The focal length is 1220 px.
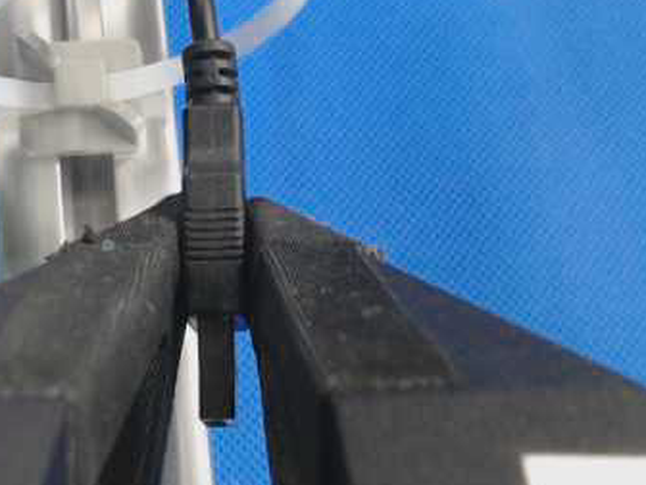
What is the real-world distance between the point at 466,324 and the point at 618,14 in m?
0.169

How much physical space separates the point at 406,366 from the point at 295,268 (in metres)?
0.034

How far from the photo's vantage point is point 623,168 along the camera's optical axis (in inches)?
9.23

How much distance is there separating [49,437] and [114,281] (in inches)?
1.55

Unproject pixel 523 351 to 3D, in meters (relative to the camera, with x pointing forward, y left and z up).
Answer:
(0.087, -0.014, -0.007)

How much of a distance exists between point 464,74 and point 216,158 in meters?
0.097

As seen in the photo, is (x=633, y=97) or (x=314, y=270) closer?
(x=314, y=270)

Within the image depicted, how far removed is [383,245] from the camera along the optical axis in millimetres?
220

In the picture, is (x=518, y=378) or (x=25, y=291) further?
(x=25, y=291)

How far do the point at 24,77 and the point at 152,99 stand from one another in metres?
0.021

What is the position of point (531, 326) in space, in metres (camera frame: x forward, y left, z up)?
(0.218, -0.036, -0.014)

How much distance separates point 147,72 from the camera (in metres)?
0.186

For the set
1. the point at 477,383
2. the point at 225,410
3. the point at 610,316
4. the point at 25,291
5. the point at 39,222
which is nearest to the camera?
the point at 477,383

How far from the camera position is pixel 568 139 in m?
0.235

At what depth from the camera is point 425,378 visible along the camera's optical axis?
81mm

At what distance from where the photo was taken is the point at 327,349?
0.295ft

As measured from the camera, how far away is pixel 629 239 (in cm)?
22.9

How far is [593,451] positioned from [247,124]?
15.9 centimetres

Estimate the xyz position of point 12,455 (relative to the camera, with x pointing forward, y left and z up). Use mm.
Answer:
(69, 18, -12)

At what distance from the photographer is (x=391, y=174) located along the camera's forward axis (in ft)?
0.741

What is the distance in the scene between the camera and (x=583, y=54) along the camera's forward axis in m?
0.243

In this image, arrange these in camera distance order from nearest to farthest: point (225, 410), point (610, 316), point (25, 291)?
point (25, 291)
point (225, 410)
point (610, 316)

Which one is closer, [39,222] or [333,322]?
[333,322]
